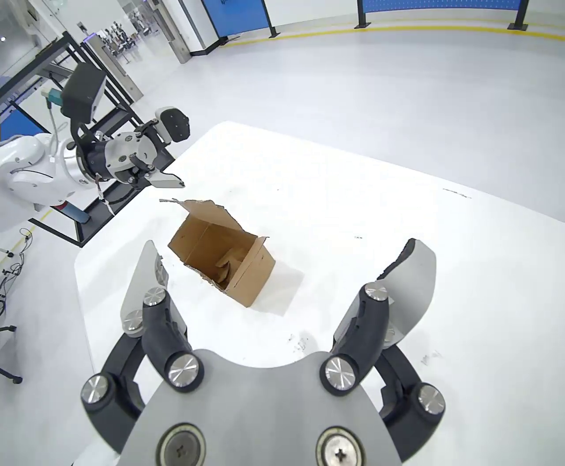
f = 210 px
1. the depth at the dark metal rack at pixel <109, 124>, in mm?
1172 mm.
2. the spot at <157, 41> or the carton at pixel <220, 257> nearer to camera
The carton at pixel <220, 257>.
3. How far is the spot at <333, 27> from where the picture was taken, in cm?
236.0 cm.
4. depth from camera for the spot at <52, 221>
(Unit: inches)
93.4 in.
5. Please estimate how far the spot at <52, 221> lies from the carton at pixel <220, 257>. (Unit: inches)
123.2 in.
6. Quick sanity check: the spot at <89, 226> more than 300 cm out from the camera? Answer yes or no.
No.
